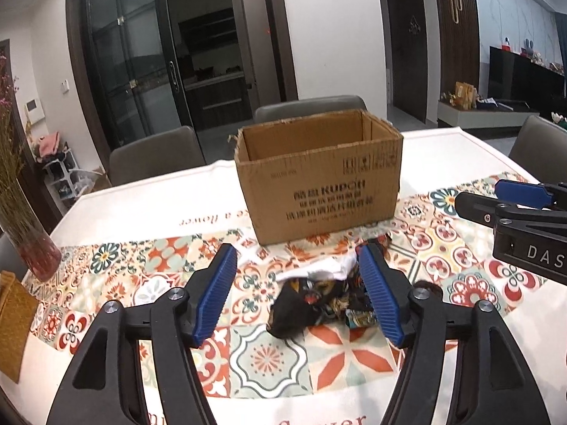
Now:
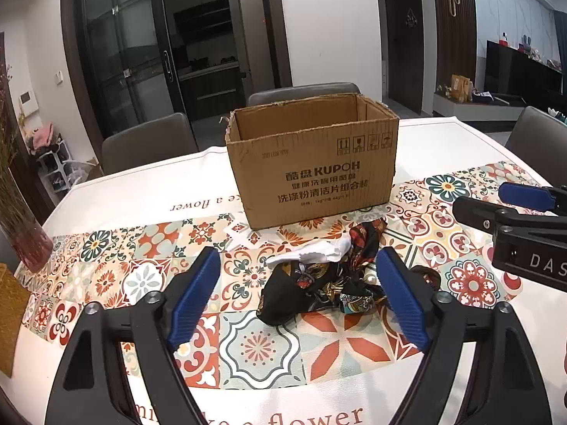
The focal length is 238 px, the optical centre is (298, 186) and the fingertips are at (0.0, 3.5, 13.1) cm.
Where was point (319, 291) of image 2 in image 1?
[325, 306]
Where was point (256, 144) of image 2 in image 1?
[265, 165]
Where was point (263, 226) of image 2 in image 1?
[271, 242]
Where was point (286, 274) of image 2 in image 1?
[294, 290]
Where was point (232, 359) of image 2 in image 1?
[242, 370]
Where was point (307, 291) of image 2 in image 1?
[314, 306]
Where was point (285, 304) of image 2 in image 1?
[294, 318]
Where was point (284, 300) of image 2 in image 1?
[292, 314]
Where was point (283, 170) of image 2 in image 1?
[291, 189]
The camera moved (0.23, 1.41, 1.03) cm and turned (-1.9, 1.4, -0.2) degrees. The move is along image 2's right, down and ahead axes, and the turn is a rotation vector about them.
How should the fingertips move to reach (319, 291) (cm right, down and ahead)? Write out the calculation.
Same point in image 1: (325, 306)
Lens distortion: too large to triangulate
Estimated depth ≈ 23.5 cm
Right of the camera ≈ 2.2 cm
Down from the camera ≈ 11.1 cm
Offset = (right, down, depth) - fingertips = (2.2, 11.1, 23.5) - (0.0, 3.5, 13.1) = (2.2, 7.6, 10.4) cm
Would the fingertips close on that exact spot? no
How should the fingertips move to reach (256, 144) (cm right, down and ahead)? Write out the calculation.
Same point in image 1: (265, 165)
Lens distortion: small
Corrected for the turn = (265, 165) rotated by (1.9, -1.4, 0.2) degrees = (259, 157)
Disparity in y = 157 - 144 = 13 px
Pixels from centre = 157 - 186 = -29 px
Depth = (focal length · move down - pixels from centre · move ahead) / disparity = (238 · 1.41 - (-29) · 1.03) / 13 = (335.58 - (-29.87)) / 13 = 365.45 / 13 = 28.1 cm
Right of the camera = (x - centre x) · depth / focal length = (256 - 298) · 28.1 / 238 = -5.0 cm
Down from the camera = (y - centre y) · depth / focal length = (144 - 186) · 28.1 / 238 = -5.0 cm
Offset = (right, down, depth) - fingertips = (-5.0, -5.0, 28.1) - (0.0, 3.5, 13.1) = (-5.0, -8.5, 15.0) cm
Would the fingertips close on that exact spot? no
